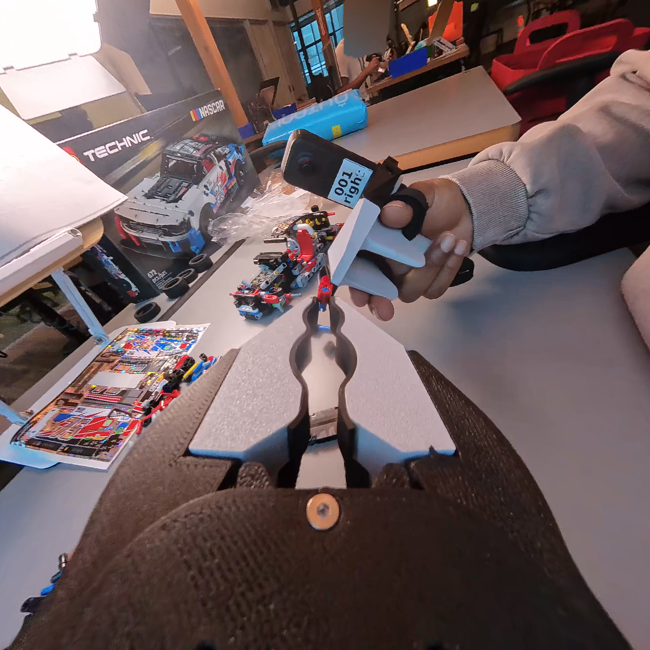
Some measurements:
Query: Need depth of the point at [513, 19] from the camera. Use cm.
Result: 401.1
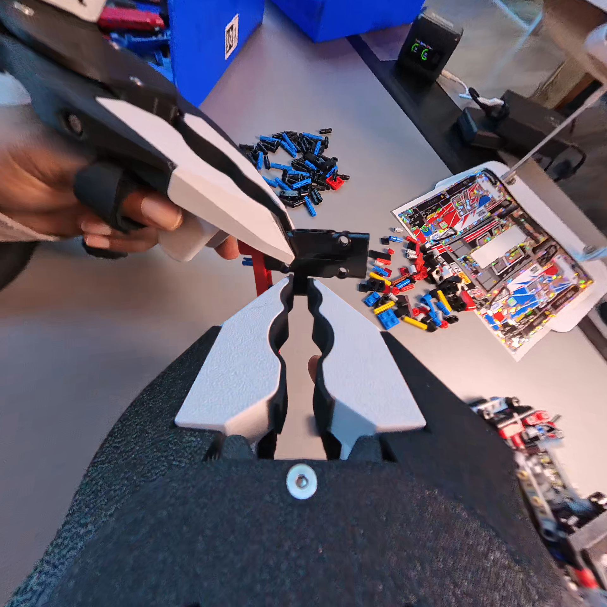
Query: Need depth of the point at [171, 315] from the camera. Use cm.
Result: 20.5
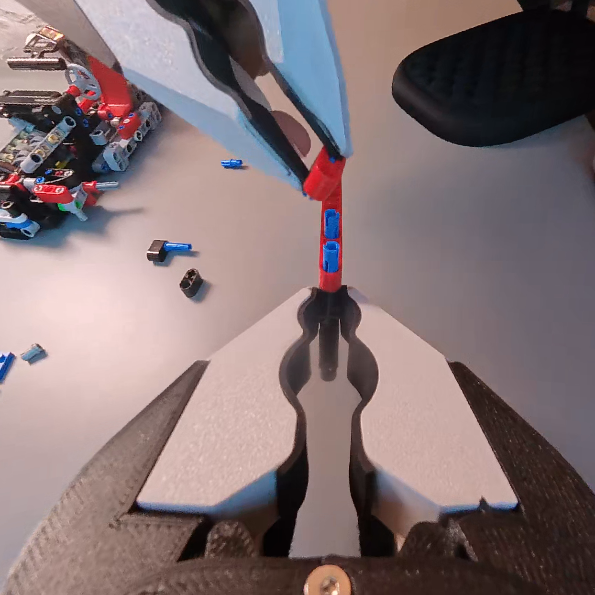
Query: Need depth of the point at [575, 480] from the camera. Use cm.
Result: 6.1
